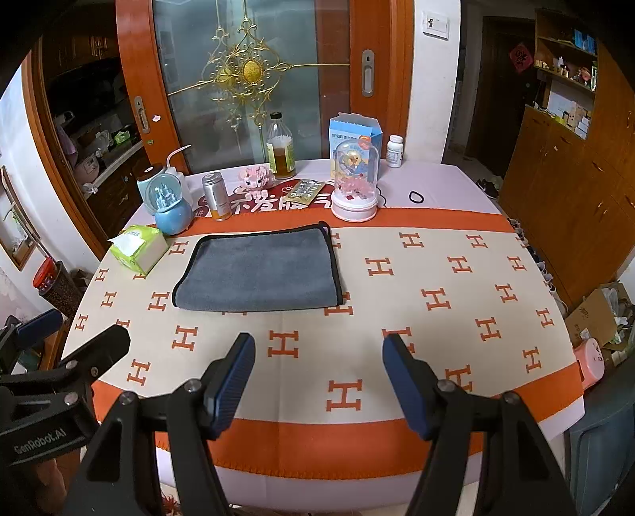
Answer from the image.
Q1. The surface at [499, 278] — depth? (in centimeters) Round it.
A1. 41 cm

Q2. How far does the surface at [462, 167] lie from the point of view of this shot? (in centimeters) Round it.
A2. 243 cm

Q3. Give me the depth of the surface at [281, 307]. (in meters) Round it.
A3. 0.38 m

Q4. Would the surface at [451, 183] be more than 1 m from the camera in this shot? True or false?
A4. false

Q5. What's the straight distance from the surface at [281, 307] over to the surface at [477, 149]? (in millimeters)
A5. 3489 mm

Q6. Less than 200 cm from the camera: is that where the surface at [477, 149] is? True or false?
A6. false

